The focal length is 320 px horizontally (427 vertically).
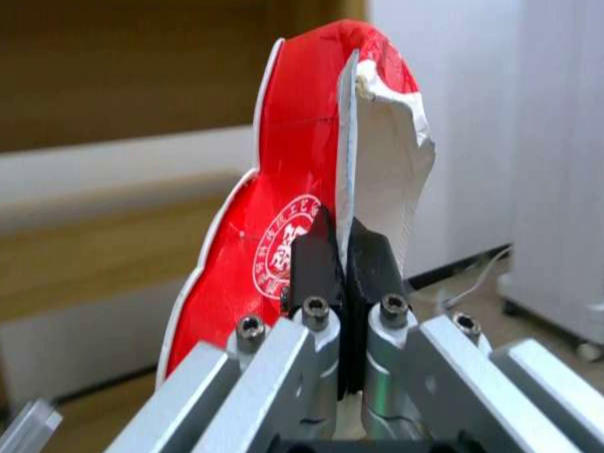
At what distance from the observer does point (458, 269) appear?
1.46 m

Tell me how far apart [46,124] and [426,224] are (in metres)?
1.26

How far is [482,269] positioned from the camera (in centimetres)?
149.4

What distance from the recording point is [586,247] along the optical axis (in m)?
0.87

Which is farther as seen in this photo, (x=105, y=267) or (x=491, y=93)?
(x=491, y=93)

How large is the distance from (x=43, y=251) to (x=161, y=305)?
568mm

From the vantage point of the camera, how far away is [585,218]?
0.86 metres

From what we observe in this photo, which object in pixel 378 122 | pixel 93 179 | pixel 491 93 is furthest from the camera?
pixel 491 93

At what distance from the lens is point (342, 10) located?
386mm

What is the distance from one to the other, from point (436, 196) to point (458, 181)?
0.416 feet

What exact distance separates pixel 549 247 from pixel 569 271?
7.3 centimetres

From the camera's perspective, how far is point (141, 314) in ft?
3.10

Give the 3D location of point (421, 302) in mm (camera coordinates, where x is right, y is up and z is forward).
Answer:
(475, -226, 1280)

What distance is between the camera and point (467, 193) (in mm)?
1417

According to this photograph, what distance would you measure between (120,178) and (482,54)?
1.42m

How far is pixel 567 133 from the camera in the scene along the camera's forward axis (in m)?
0.87

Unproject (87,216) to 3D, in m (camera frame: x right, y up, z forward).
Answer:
(-0.295, 0.011, 0.443)

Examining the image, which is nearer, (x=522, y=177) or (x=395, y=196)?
(x=395, y=196)

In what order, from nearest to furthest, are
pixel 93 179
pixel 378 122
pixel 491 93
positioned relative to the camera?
pixel 378 122
pixel 93 179
pixel 491 93

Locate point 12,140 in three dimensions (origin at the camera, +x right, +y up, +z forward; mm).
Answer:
(-423, 94, 470)

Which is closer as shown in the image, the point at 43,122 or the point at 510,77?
the point at 43,122

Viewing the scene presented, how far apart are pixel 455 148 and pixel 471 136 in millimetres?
94

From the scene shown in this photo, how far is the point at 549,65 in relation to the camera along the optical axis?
0.89 m
